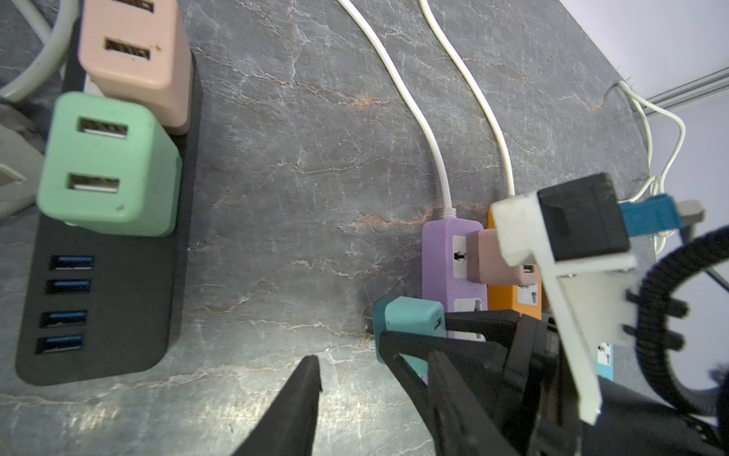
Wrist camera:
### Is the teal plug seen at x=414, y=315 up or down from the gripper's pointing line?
In the gripper's frame, pointing straight at the teal plug seen at x=414, y=315 requires the gripper to move down.

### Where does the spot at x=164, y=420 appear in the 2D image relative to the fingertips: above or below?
The spot at x=164, y=420 appears below the fingertips in the 2D image.

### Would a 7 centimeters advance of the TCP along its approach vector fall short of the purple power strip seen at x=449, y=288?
yes

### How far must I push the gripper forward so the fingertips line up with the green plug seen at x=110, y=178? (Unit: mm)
That'd be 22 millimeters.

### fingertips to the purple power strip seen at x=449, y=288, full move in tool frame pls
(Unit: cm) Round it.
Go 7 centimeters right, 5 centimeters down and 10 centimeters forward.

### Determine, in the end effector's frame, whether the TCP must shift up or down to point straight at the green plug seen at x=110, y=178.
In the gripper's own frame, pointing straight at the green plug seen at x=110, y=178 requires the gripper to move up.

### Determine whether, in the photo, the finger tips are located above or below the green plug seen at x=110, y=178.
In the photo, the finger tips are below the green plug seen at x=110, y=178.

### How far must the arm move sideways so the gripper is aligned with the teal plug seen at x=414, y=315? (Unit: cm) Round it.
That's 3 centimeters right.

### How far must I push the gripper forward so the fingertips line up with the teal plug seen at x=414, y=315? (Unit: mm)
61 millimeters along the approach axis.

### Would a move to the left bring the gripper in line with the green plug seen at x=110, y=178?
yes

